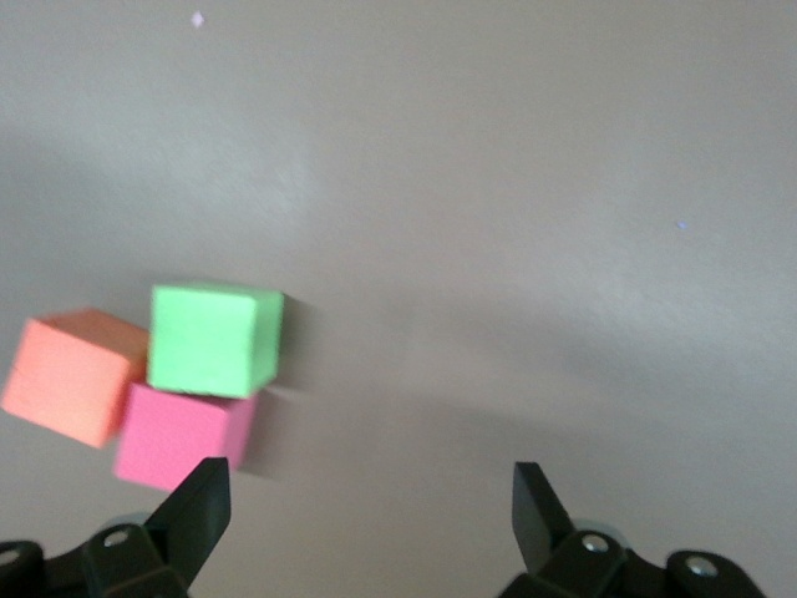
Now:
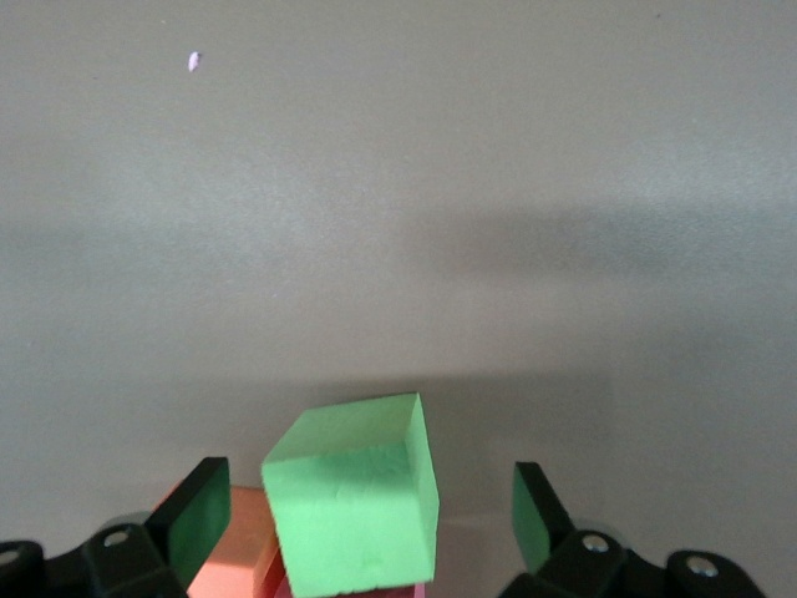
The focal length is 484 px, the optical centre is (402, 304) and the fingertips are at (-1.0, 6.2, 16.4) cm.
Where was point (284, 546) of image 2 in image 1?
[154, 348]
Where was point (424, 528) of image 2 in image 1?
[251, 360]
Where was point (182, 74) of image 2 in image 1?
[185, 24]
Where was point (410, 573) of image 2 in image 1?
[233, 388]
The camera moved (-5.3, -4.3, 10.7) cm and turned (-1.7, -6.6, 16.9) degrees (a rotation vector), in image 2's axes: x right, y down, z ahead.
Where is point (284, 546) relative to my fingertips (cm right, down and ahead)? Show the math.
Same point in image 1: (154, 348)
Lens distortion: small
Without the rotation = (154, 348) rotated by (1.7, 6.6, -16.9) degrees = (241, 391)
Disparity in y = 391 - 546 = -155 px
Pixels from centre = 391 - 304 = 87 px
Depth = (focal length × move down - pixels from centre × move ahead) / disparity = (484 × (-4.3) - 87 × 10.7) / (-155) = (-2081.2 - 930.9) / (-155) = -3012.1 / (-155) = 19.4 cm
Right of the camera = (x - centre x) × depth / focal length = (284 - 402) × 19.4 / 484 = -4.7 cm
Down from the camera = (y - centre y) × depth / focal length = (546 - 304) × 19.4 / 484 = 9.7 cm
Offset = (right, down, depth) - fingertips = (-4.7, 9.7, 19.4) - (-1.0, 6.2, 16.4) = (-3.7, 3.5, 3.0) cm
Is that point where the fingertips would close? no
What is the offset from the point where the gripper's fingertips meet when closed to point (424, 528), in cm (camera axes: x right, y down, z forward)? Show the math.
Same point in image 1: (251, 360)
Lens distortion: small
Without the rotation = (251, 360) rotated by (1.7, 6.6, -16.9) degrees = (330, 377)
Disparity in y = 377 - 528 = -151 px
Pixels from centre = 377 - 304 = 73 px
Depth = (focal length × move down - pixels from centre × move ahead) / disparity = (484 × (-4.3) - 73 × 10.7) / (-151) = (-2081.2 - 781.1) / (-151) = -2862.3 / (-151) = 19.0 cm
Right of the camera = (x - centre x) × depth / focal length = (424 - 402) × 19.0 / 484 = 0.9 cm
Down from the camera = (y - centre y) × depth / focal length = (528 - 304) × 19.0 / 484 = 8.8 cm
Offset = (right, down, depth) - fingertips = (0.9, 8.8, 19.0) - (-1.0, 6.2, 16.4) = (1.9, 2.6, 2.6) cm
Is that point where the fingertips would close? no
